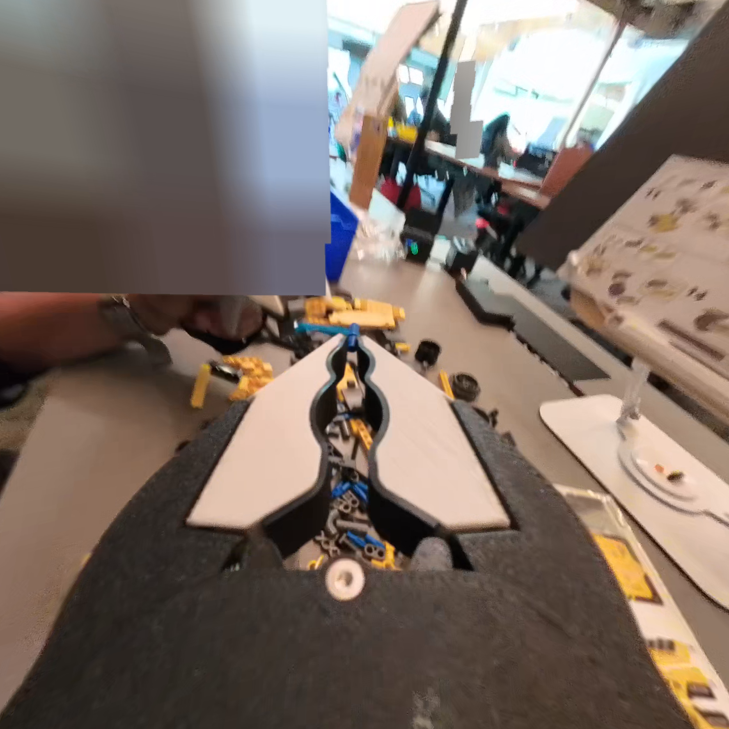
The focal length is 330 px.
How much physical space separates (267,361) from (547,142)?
20.667 feet

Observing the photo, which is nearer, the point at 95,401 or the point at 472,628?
the point at 472,628

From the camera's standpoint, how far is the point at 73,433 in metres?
0.246

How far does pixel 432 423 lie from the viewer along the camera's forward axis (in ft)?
0.291

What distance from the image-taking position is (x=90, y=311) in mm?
274

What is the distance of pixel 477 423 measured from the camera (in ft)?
0.293

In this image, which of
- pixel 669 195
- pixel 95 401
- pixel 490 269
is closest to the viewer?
pixel 95 401

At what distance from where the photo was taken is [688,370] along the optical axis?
0.853 ft

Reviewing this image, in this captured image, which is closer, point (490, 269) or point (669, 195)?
point (669, 195)

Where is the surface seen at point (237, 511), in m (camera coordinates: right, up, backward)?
(-0.026, -0.030, -0.065)

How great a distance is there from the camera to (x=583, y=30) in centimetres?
491.7

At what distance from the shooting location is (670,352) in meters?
0.269

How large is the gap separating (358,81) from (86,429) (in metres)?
1.477

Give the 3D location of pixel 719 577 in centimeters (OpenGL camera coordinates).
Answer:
(29.7, -17.9, -28.3)

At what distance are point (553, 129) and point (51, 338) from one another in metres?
6.611

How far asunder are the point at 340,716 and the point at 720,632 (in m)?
0.375

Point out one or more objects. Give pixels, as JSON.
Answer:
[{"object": "small blue pin", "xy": [353, 333]}]

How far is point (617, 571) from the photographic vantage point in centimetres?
26.9
